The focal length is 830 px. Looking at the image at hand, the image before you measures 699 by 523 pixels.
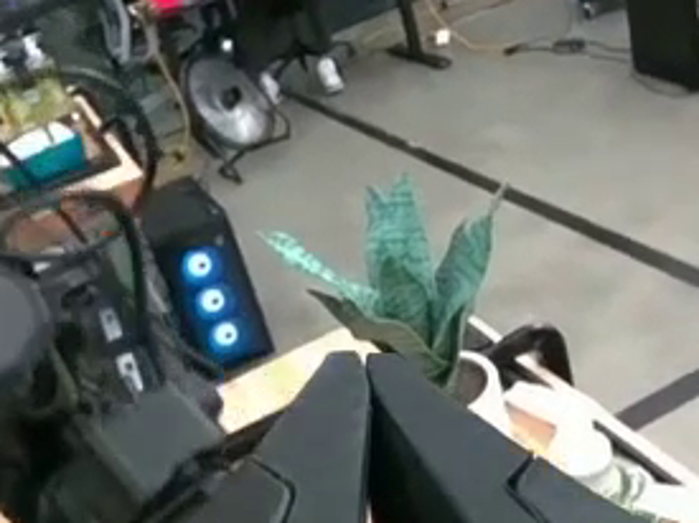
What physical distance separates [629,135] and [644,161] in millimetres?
255

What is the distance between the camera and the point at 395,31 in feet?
16.66

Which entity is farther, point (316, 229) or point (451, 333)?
point (316, 229)

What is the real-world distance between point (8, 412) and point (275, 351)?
217.1 centimetres

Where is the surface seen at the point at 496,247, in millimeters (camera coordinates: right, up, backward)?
(471, 47, -2705)

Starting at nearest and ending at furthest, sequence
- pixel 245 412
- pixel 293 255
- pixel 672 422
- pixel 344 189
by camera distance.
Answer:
1. pixel 293 255
2. pixel 245 412
3. pixel 672 422
4. pixel 344 189

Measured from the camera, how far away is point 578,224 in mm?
2699

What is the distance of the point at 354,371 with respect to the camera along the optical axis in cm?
9.9

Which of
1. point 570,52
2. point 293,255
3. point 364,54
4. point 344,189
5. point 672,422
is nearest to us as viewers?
point 293,255

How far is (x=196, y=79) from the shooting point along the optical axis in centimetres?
405.1

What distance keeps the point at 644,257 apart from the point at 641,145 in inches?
30.72

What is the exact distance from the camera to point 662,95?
11.169 ft

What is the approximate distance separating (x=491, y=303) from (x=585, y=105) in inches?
56.92

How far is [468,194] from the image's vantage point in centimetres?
307.1

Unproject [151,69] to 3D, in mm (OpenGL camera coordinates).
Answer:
(-1102, 1065, -4514)

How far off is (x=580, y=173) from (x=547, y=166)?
16.7 cm

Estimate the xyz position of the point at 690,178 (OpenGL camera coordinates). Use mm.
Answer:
(1105, 270, -2751)

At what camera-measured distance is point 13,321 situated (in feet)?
1.06

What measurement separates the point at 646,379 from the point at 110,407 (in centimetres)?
182.2

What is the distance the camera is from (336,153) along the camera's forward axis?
380.6 cm

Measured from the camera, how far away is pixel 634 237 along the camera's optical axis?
2.53 metres

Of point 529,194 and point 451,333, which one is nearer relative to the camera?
point 451,333

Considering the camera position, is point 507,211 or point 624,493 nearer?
point 624,493
